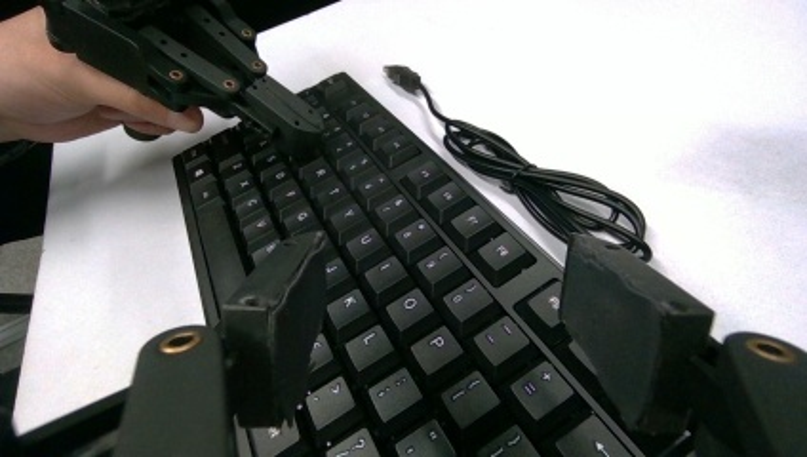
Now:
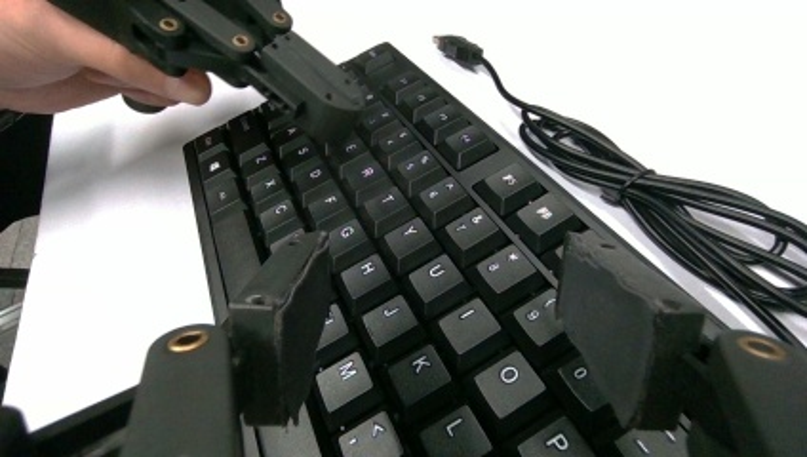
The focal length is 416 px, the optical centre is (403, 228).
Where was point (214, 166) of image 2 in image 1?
[198, 173]
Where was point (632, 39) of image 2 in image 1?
[539, 66]
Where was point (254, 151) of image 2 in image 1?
[231, 162]
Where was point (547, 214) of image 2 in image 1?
[450, 198]
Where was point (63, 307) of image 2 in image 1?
[71, 294]
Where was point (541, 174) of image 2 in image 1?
[451, 170]
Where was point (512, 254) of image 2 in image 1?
[423, 227]
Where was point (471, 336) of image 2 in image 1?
[389, 284]
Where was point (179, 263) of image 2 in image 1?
[169, 255]
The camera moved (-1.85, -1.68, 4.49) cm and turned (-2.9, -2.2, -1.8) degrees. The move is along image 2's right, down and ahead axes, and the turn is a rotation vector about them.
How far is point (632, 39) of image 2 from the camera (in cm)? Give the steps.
Match in image 1: (539, 66)
Lens distortion: small
Without the rotation = (539, 66) rotated by (2.9, 2.2, 1.8) degrees = (566, 44)
Parallax in x = 566 - 632 = -66 px
Pixels from centre = 566 - 403 = 163 px
Depth = (focal length * move right - pixels from centre * move ahead) / parallax = (416 * (-1.85) - 163 * 4.49) / (-66) = (-769.6 - 731.87) / (-66) = -1501.47 / (-66) = 22.7 cm
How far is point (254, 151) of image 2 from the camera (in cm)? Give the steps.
Match in image 1: (231, 162)
Lens distortion: small
Without the rotation = (231, 162) rotated by (2.9, 2.2, 1.8) degrees = (250, 136)
Parallax in y = 136 - 151 = -15 px
Pixels from centre = 136 - 228 = -92 px
Depth = (focal length * move down - pixels from centre * move ahead) / parallax = (416 * (-1.68) - (-92) * 4.49) / (-15) = (-698.88 - (-413.08)) / (-15) = -285.8 / (-15) = 19.1 cm
